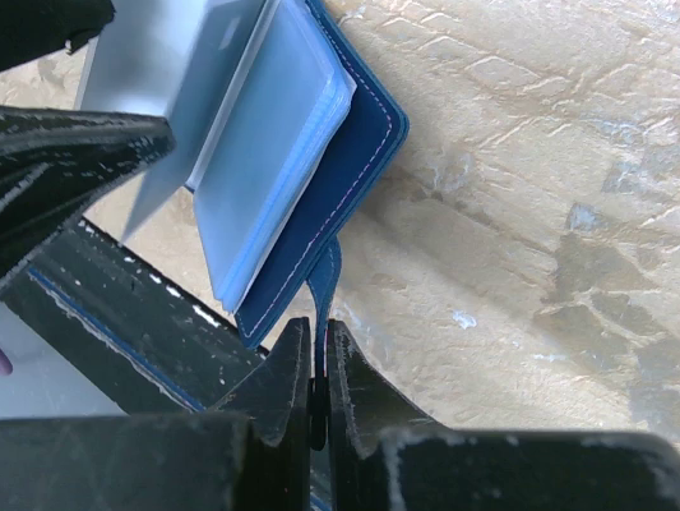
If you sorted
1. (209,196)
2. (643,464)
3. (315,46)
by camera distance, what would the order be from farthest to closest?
(209,196) → (315,46) → (643,464)

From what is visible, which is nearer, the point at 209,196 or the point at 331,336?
the point at 331,336

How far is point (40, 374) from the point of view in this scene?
35.8 cm

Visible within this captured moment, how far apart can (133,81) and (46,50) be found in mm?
31

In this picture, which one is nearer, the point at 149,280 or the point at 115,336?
the point at 149,280

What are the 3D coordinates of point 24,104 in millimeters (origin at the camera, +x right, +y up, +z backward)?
(-176, 84, -274)

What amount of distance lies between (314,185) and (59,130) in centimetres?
6.8

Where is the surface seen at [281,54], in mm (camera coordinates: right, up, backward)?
(-19, 64, -160)

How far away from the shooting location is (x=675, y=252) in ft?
0.47

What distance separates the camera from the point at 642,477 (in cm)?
3.1

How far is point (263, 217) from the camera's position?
156mm

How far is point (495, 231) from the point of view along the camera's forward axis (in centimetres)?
16.8

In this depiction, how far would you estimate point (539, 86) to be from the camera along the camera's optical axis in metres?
0.15

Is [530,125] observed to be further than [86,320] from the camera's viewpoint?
No

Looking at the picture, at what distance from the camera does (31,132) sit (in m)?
0.11

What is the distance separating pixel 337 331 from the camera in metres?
0.13

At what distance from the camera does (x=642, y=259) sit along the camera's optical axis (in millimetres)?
149

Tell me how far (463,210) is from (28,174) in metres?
0.13

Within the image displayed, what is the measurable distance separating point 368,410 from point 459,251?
10.6 cm

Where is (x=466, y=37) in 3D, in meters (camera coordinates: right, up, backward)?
(0.038, 0.065, -0.153)

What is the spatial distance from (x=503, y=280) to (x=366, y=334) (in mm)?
62

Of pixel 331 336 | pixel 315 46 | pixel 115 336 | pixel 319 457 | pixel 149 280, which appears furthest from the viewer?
pixel 115 336
